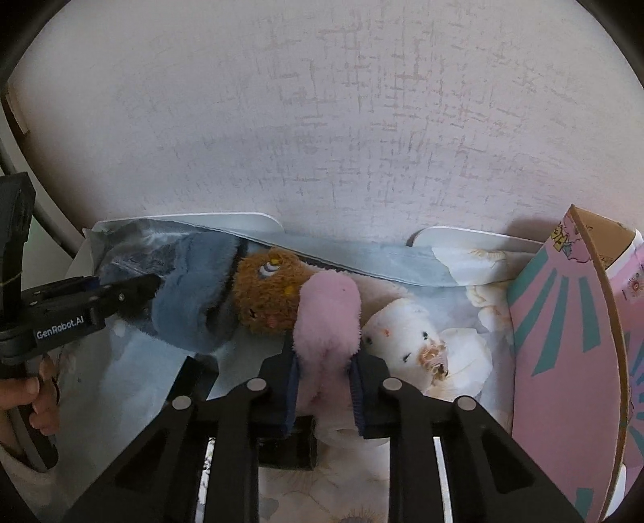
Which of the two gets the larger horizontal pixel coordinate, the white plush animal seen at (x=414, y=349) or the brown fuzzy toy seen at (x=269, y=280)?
The white plush animal.
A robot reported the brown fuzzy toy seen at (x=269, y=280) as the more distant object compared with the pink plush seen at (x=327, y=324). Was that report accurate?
Yes.
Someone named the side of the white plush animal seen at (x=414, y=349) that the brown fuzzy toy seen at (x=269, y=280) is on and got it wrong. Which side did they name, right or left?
Right.
